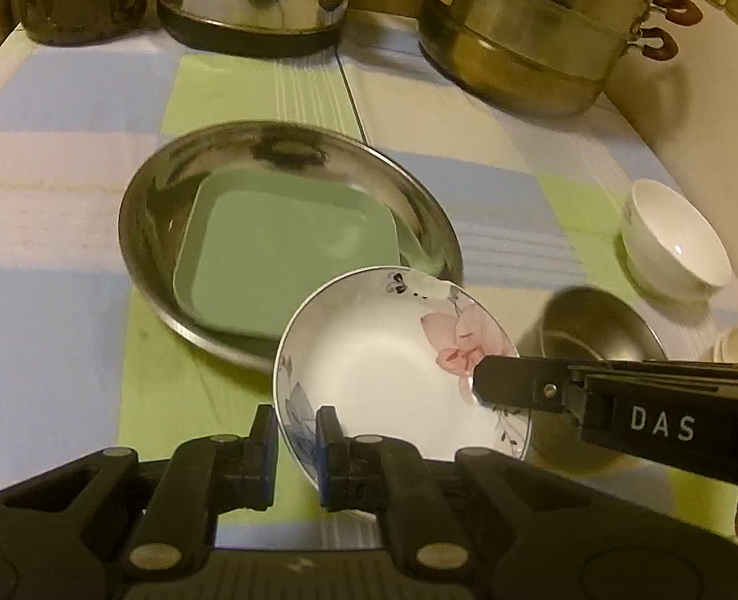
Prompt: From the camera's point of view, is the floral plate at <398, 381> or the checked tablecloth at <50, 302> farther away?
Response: checked tablecloth

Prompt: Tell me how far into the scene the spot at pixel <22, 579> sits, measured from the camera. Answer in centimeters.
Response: 4.4

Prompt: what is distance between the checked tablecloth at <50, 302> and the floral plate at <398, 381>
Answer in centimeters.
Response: 20.6

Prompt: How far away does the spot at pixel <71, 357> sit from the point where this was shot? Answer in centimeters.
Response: 23.2

